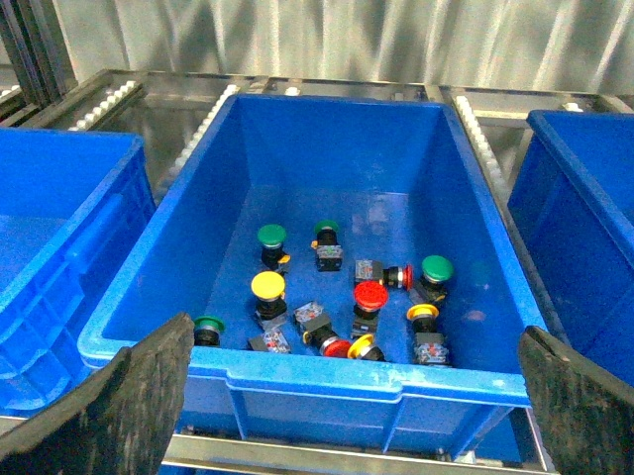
Q1. What's the 3D distance the red button at x=370, y=296 to the source bin at x=298, y=368? Tell me briefly.
A1. That's roughly 20.0 centimeters.

Q2. To pick up the yellow button at x=266, y=286, how wide is it across? Tell me briefly.
A2. 3.9 centimeters wide.

Q3. Range to the source bin? Tell me briefly.
A3. That's 27.6 centimeters.

Q4. What distance is the yellow button at x=266, y=286 from the camera at? Tell me briefly.
A4. Roughly 46.4 centimeters from the viewpoint.

